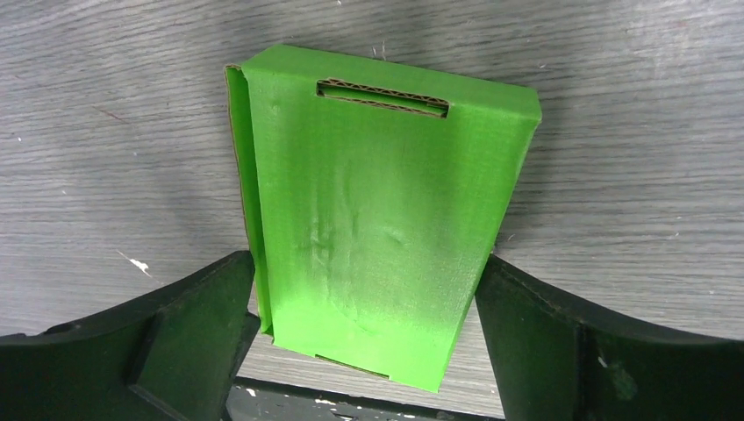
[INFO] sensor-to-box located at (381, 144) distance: 4.1 inches
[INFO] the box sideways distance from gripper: 0.3 inches right
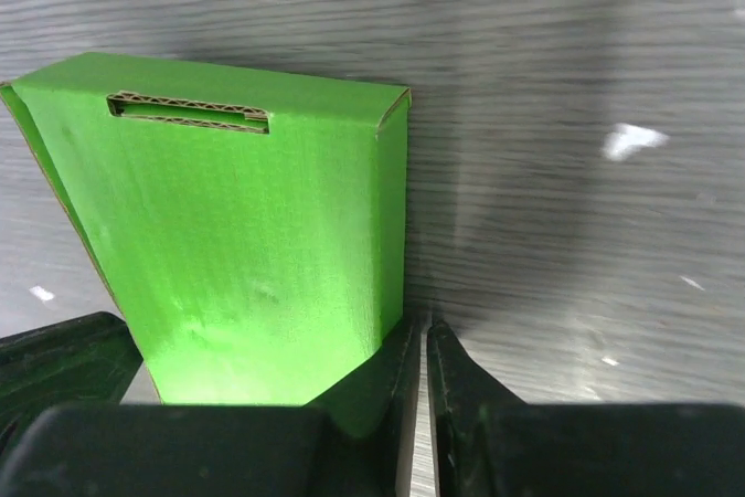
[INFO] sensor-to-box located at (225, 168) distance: 3.9 inches
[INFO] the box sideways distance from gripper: 1.6 inches left
